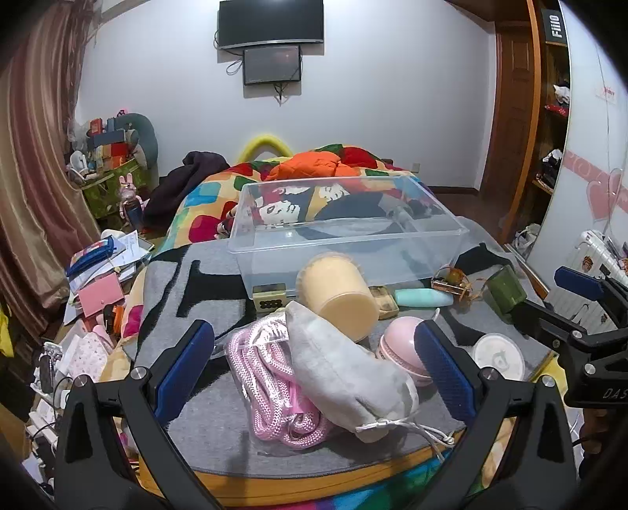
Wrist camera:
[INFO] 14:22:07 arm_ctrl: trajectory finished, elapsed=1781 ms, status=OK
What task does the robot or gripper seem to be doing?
It seems to be getting ready to pick up small items, perhaps to put them in the clear plastic bin.
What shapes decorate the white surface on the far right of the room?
Pink hearts
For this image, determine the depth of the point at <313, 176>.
52.8 centimetres
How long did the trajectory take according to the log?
1781 ms
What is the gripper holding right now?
Nothing, it's empty
